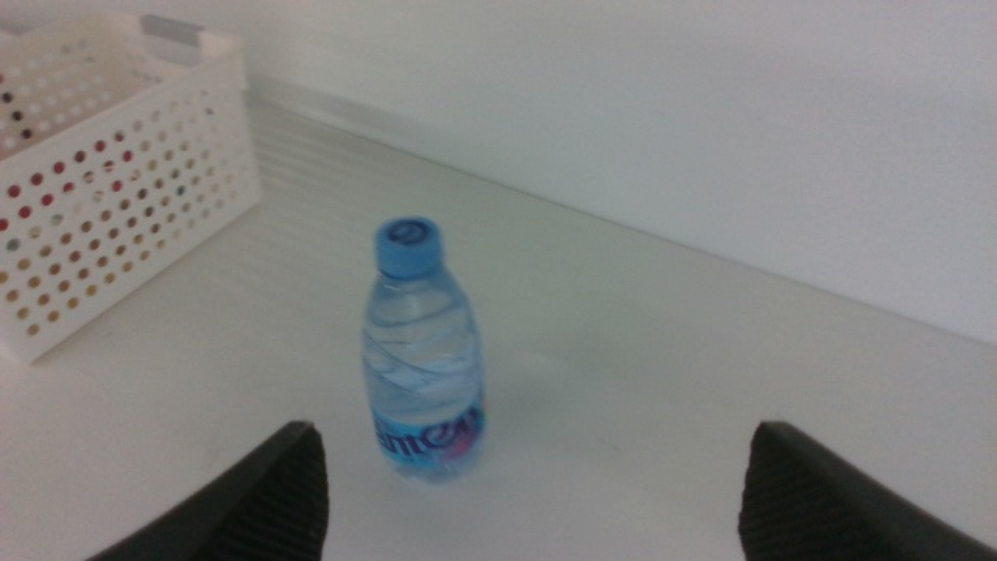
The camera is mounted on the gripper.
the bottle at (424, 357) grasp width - 2.4 inches
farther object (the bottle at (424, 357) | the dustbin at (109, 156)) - the dustbin
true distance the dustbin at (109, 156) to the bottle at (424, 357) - 11.7 inches
